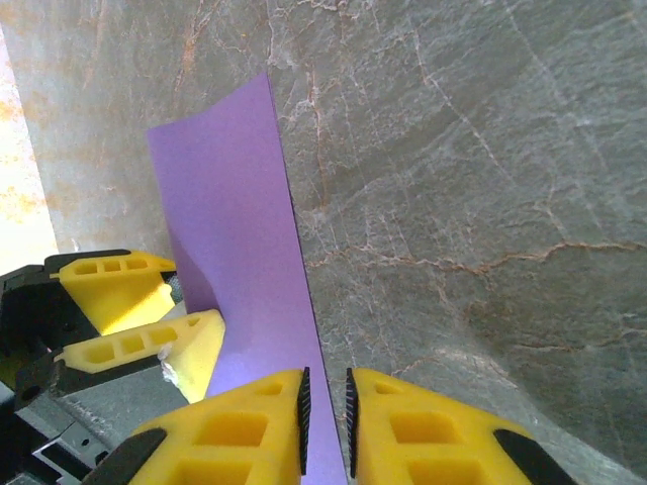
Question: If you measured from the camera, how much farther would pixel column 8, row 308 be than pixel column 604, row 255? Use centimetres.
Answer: Roughly 9.9 cm farther from the camera.

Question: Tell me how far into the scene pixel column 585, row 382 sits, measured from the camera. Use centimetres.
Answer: Around 7.9 cm.

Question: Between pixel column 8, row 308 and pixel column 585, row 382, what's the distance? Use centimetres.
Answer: roughly 21.3 cm

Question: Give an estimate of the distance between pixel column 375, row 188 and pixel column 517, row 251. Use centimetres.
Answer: That's roughly 4.1 cm.

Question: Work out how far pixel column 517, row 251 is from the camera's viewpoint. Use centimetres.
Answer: 8.4 cm.

